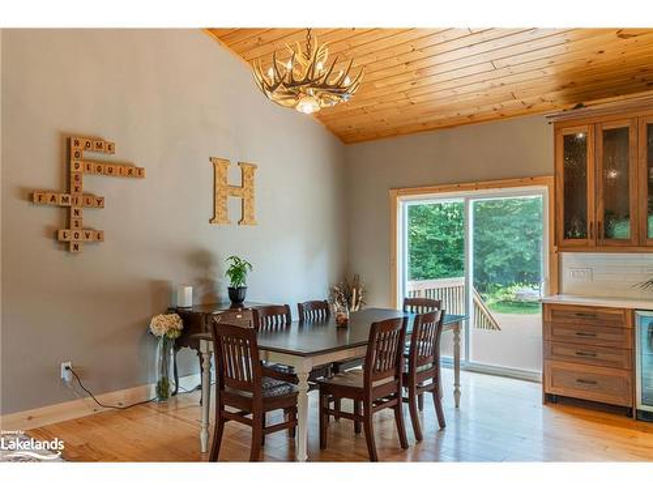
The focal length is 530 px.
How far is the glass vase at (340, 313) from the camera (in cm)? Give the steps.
Edges: (337, 303), (340, 328)
True size ≈ 18.6 cm
Size in pixels = sqrt((340 - 337)^2 + (328 - 303)^2) = 25 px
Distance from the camera = focal length * true size / size in pixels = 530 * 18.6 / 25 = 394.3 cm
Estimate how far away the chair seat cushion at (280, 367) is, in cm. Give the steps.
Edges: (262, 363), (295, 371)
True size ≈ 25.9 cm
Size in pixels = sqrt((295 - 262)^2 + (371 - 363)^2) = 34 px
Distance from the camera = focal length * true size / size in pixels = 530 * 25.9 / 34 = 403.7 cm
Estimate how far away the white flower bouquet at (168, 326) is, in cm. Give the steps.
Edges: (148, 326), (183, 326)
True size ≈ 29.3 cm
Size in pixels = 183 - 148 = 35 px
Distance from the camera = focal length * true size / size in pixels = 530 * 29.3 / 35 = 443.7 cm
